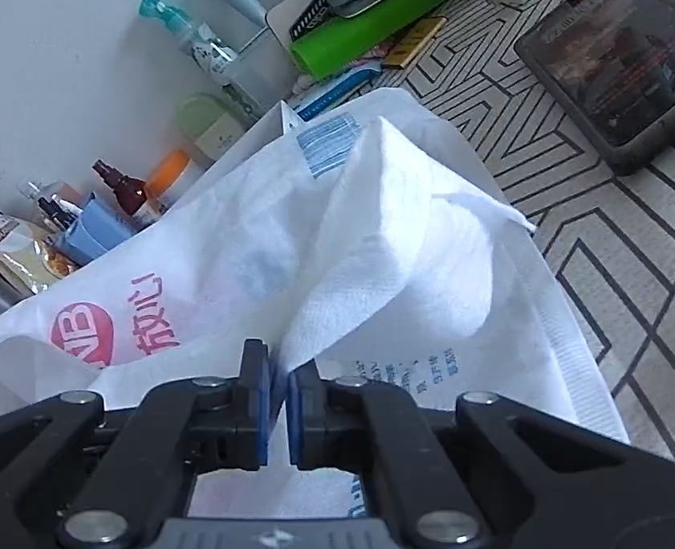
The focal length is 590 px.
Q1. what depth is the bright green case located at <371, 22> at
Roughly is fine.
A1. Roughly 513 millimetres.

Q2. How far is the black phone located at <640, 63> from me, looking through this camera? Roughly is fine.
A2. Roughly 230 millimetres.

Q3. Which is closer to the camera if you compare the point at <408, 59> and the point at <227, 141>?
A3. The point at <408, 59>.

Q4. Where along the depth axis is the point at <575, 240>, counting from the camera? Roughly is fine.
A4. Roughly 225 millimetres.

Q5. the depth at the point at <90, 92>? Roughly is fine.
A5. Roughly 672 millimetres.

